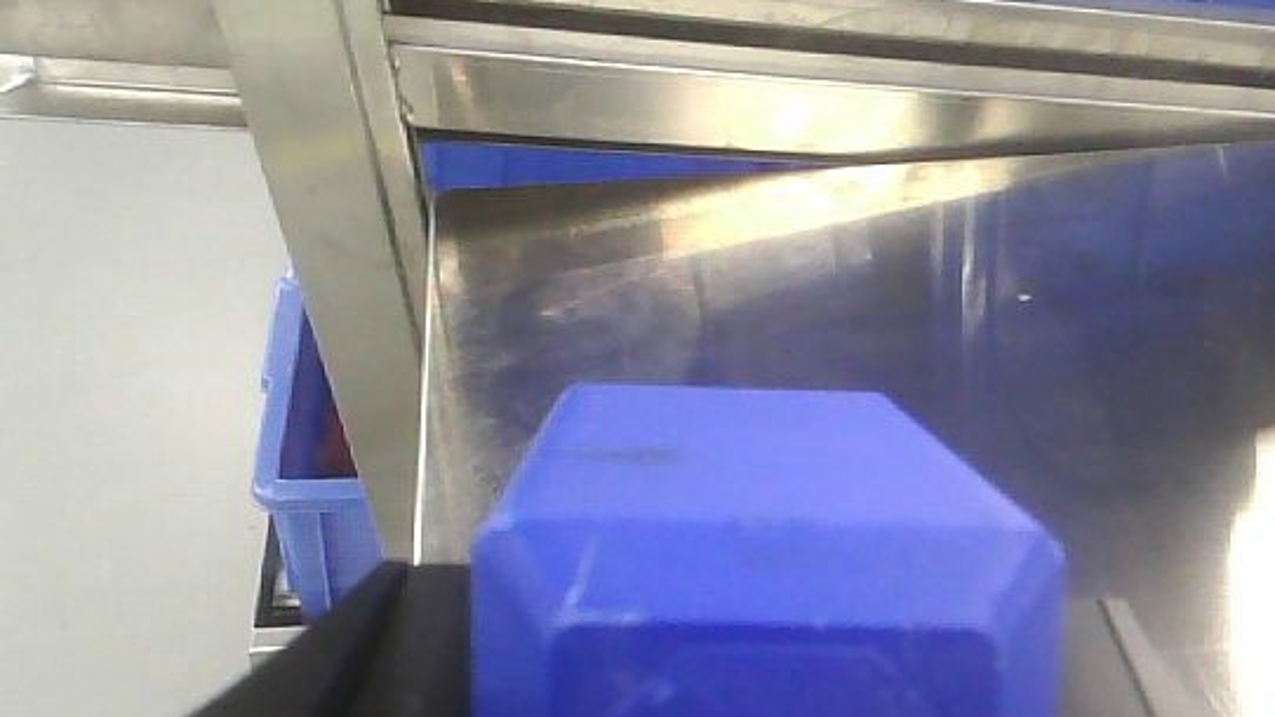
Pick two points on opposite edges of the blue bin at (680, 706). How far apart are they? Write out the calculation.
Physical size ≈ 4.0 cm
Opposite edges: (473, 703), (1052, 714)
Size in the image = √((1052 − 473)² + (714 − 703)²) = 579 px
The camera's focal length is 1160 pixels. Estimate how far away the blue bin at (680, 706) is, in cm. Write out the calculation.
Depth = focal length × physical size / size in the image = 1160 × 4.0 / 579 = 8.0 cm
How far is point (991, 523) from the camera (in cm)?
8.4
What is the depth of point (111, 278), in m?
1.82
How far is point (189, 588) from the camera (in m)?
1.40
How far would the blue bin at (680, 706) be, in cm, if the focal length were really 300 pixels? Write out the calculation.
Depth = focal length × physical size / size in the image = 300 × 4.0 / 579 = 2.1 cm
